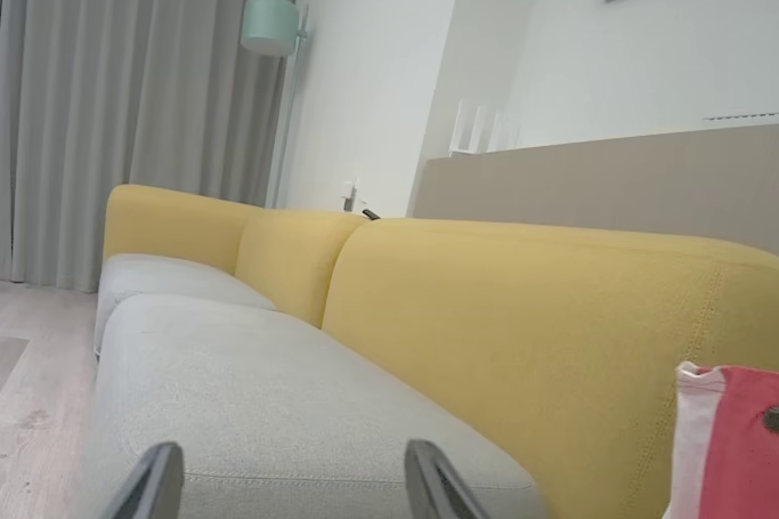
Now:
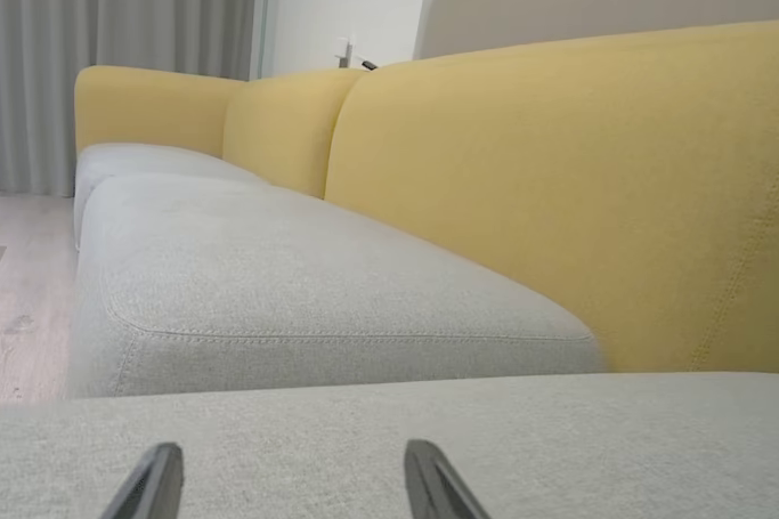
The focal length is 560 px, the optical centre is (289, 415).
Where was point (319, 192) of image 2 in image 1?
[317, 321]
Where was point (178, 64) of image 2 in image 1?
[203, 182]
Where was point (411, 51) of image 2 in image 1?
[406, 202]
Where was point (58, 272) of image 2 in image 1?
[74, 368]
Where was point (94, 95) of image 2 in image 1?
[124, 209]
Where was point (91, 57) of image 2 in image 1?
[125, 171]
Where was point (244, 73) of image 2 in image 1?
[261, 196]
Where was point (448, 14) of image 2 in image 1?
[440, 176]
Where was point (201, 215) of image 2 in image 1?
[209, 352]
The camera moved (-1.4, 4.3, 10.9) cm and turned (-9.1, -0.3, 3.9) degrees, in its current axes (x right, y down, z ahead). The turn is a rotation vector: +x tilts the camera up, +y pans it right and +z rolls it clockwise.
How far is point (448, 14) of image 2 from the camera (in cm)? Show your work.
Same point in image 1: (440, 176)
Lens distortion: too large to triangulate
Depth: about 145.2 cm
